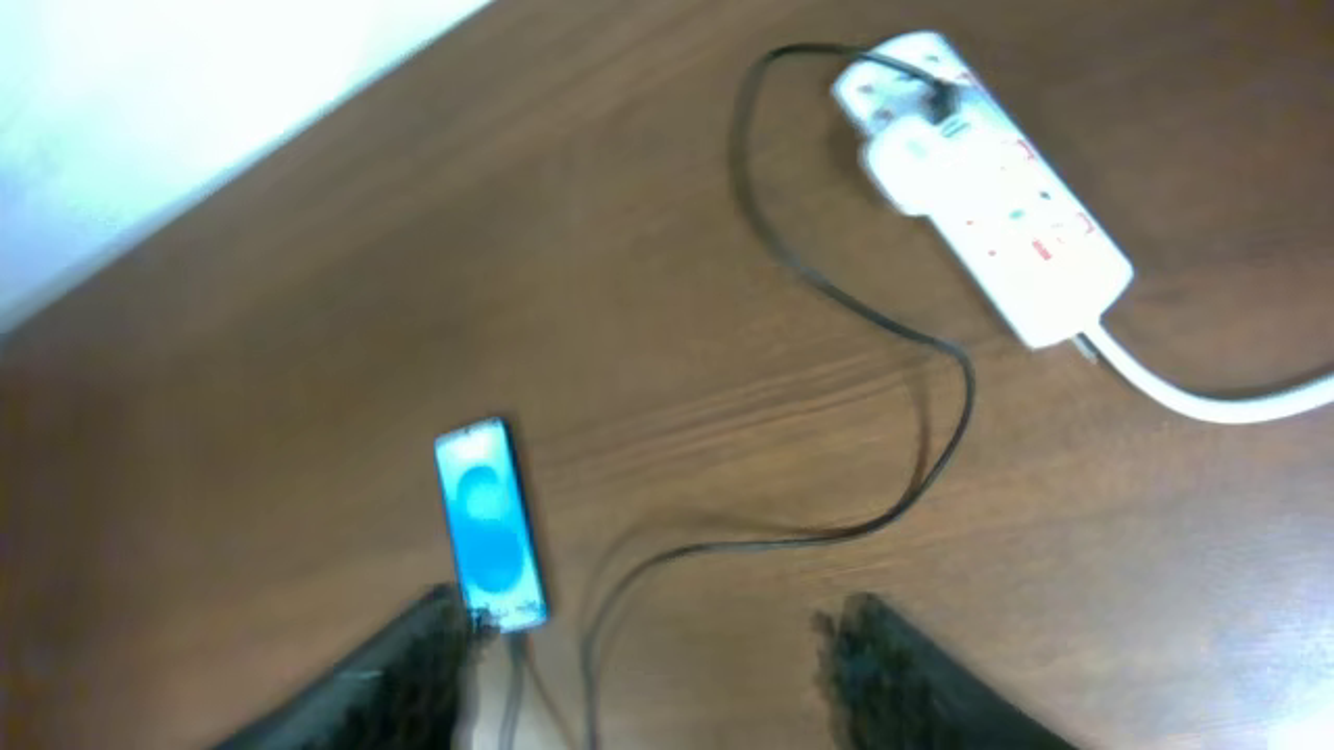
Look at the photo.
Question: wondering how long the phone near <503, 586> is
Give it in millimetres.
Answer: 163 mm or so.

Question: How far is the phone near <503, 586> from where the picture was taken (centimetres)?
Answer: 52.0 cm.

